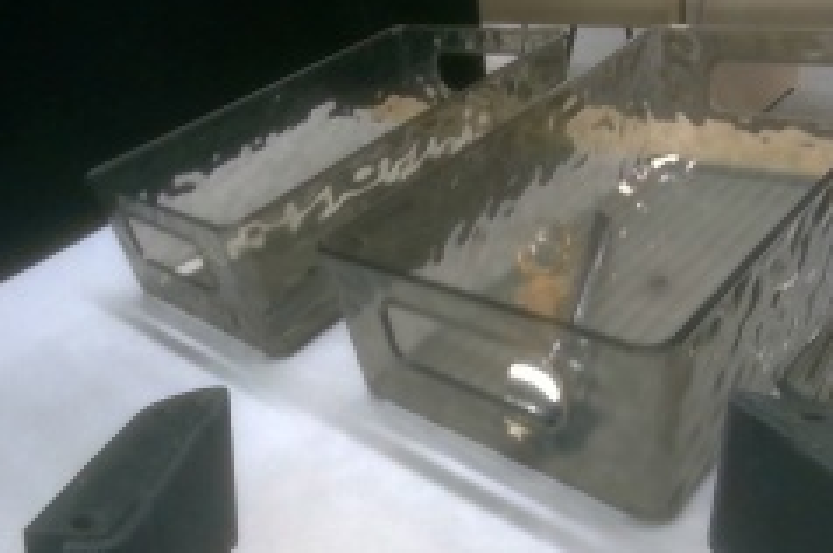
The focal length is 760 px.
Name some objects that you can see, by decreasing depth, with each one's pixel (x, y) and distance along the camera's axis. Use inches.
clear gray plastic bin: [222, 218], 19.6 in
metal spoon: [537, 393], 10.0 in

